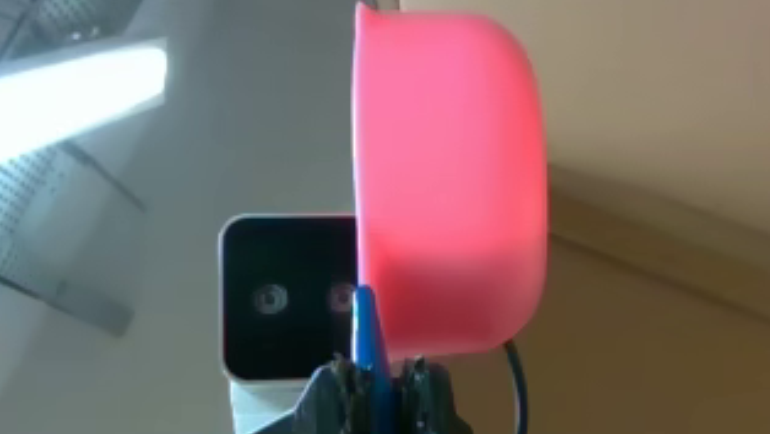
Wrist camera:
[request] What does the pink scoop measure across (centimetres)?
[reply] approx. 3.6 cm
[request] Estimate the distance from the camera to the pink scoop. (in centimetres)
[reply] approx. 14.5 cm
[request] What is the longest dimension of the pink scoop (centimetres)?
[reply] approx. 6.5 cm
